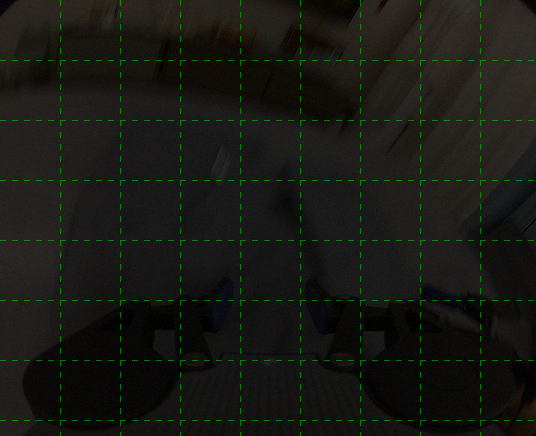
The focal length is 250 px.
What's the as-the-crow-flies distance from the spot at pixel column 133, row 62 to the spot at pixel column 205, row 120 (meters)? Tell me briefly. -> Around 1.072 m.
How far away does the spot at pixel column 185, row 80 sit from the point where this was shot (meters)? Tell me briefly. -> It's roughly 1.134 m from the lens.
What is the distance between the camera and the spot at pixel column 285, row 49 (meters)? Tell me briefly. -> About 1.399 m from the camera.
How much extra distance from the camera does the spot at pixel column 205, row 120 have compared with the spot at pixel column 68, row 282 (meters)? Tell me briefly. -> The gap is 0.240 m.
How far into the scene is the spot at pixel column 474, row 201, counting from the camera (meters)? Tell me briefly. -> It's about 1.373 m away.
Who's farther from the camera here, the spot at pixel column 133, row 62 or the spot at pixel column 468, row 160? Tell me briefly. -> It's the spot at pixel column 468, row 160.
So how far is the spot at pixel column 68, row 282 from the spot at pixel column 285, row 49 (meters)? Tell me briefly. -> The distance is about 1.808 m.
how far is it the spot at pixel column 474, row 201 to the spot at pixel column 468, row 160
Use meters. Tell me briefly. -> About 0.305 m apart.
